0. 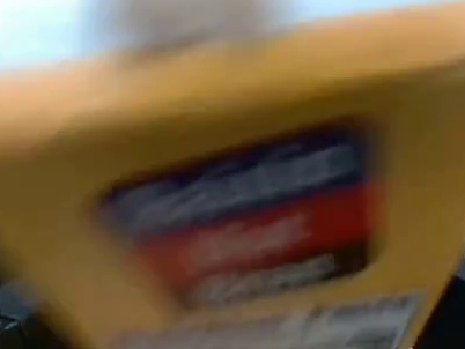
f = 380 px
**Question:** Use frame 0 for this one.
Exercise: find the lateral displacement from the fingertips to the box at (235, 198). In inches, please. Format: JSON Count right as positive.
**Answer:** {"right_in": -0.3}

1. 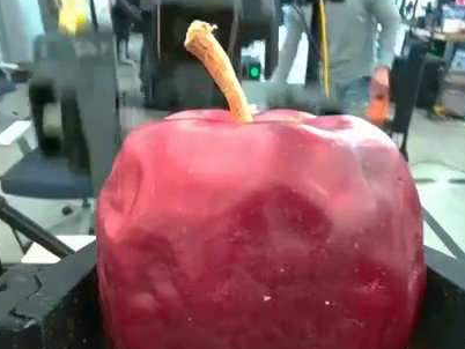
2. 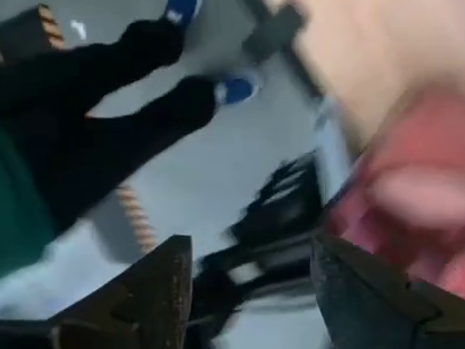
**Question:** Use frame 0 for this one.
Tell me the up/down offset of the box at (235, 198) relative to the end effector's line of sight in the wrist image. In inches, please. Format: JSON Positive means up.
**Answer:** {"up_in": 1.5}

